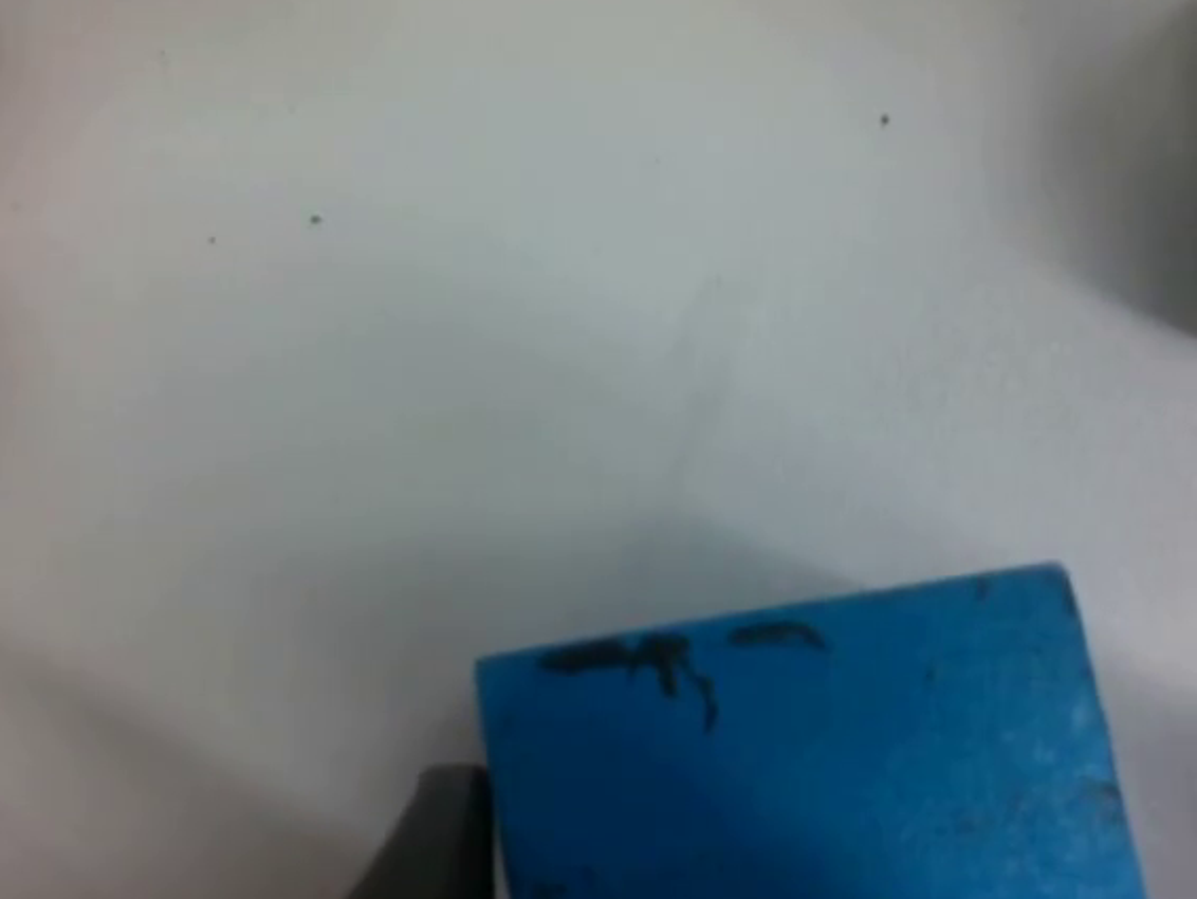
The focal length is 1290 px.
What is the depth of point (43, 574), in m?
0.157
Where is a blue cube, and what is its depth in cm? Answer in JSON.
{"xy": [806, 792], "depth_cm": 10.2}
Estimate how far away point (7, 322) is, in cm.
16.2
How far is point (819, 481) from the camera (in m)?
0.155
